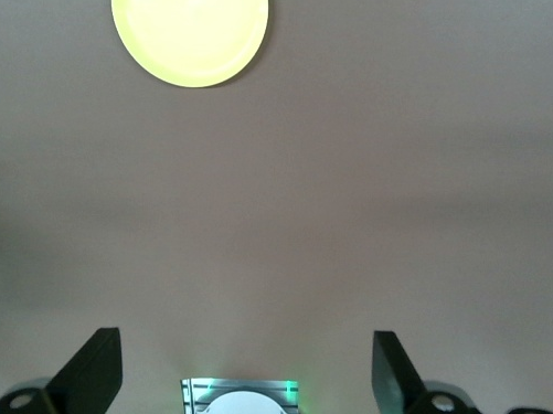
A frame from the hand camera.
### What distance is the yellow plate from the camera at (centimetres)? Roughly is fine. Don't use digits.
Fifty centimetres.

